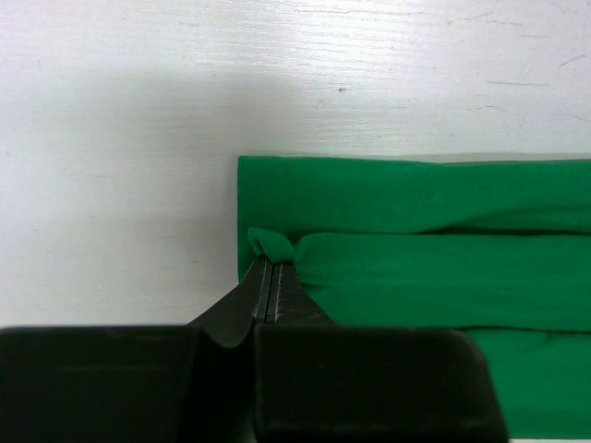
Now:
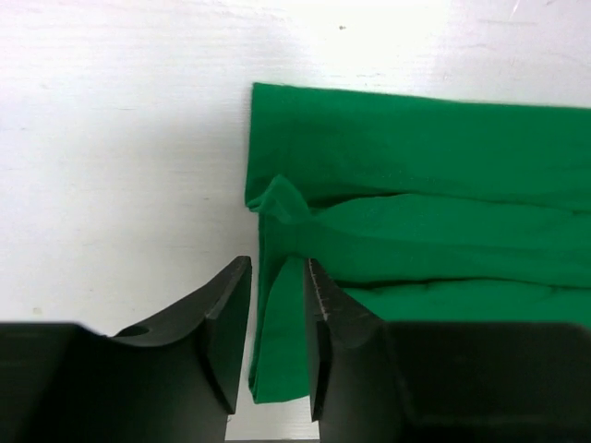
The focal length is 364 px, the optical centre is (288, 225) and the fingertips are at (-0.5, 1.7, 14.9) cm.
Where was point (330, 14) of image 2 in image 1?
[328, 76]
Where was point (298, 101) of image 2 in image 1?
[289, 170]
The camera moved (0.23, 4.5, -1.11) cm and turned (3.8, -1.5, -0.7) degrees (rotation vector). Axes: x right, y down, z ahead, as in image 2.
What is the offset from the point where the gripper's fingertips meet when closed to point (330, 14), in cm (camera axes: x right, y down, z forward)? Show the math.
Match in image 1: (328, 76)
Lens distortion: small
With the camera's turn undone = (328, 76) rotated by (-3.8, 1.5, 0.7) degrees = (338, 104)
Parallax in y = 104 - 14 = 90 px
Pixels from centre = 104 - 225 = -121 px
Depth = (focal length × move down - pixels from centre × move ahead) / parallax = (364 × 4.5 - (-121) × (-1.11)) / 90 = (1638 - 134.31) / 90 = 1503.69 / 90 = 16.7 cm
Right of the camera = (x - centre x) × depth / focal length = (330 - 288) × 16.7 / 364 = 1.9 cm
Down from the camera = (y - centre y) × depth / focal length = (14 - 225) × 16.7 / 364 = -9.7 cm
Offset = (right, down, depth) - fingertips = (1.9, -9.7, 16.7) - (-0.5, 1.7, 14.9) = (2.4, -11.4, 1.8) cm
Would the fingertips close on that exact spot? no
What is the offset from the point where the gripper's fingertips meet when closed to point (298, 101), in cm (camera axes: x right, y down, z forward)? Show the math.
Match in image 1: (289, 170)
Lens distortion: small
With the camera's turn undone = (289, 170) rotated by (-3.8, 1.5, 0.7) degrees = (299, 195)
Parallax in y = 195 - 101 = 94 px
Pixels from centre = 195 - 225 = -30 px
Depth = (focal length × move down - pixels from centre × move ahead) / parallax = (364 × 4.5 - (-30) × (-1.11)) / 94 = (1638 - 33.3) / 94 = 1604.7 / 94 = 17.1 cm
Right of the camera = (x - centre x) × depth / focal length = (298 - 288) × 17.1 / 364 = 0.5 cm
Down from the camera = (y - centre y) × depth / focal length = (101 - 225) × 17.1 / 364 = -5.8 cm
Offset = (right, down, depth) - fingertips = (0.5, -5.8, 17.1) - (-0.5, 1.7, 14.9) = (1.0, -7.5, 2.2) cm
Would the fingertips close on that exact spot? no
